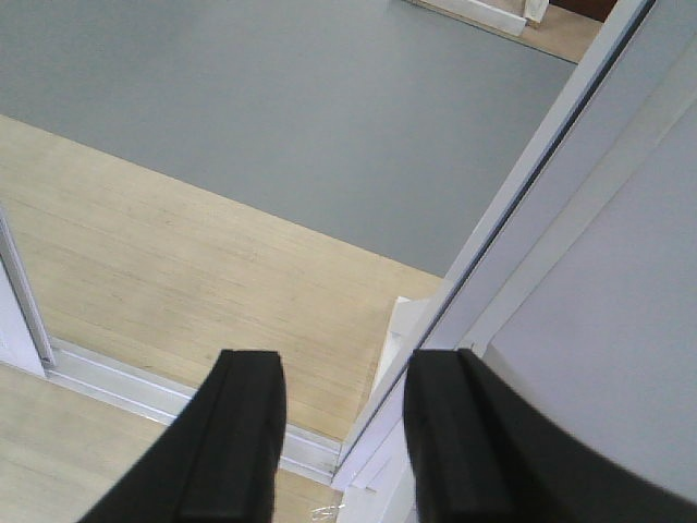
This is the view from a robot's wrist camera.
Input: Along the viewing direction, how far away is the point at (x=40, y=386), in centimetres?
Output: about 97.5 centimetres
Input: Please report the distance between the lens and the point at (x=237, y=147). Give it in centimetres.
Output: about 155.6 centimetres
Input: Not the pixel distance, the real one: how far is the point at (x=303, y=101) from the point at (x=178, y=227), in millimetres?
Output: about 701 millimetres
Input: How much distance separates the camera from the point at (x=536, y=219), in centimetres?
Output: about 44.7 centimetres
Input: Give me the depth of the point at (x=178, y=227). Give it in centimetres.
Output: about 128.7 centimetres
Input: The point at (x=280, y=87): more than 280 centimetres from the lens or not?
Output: no
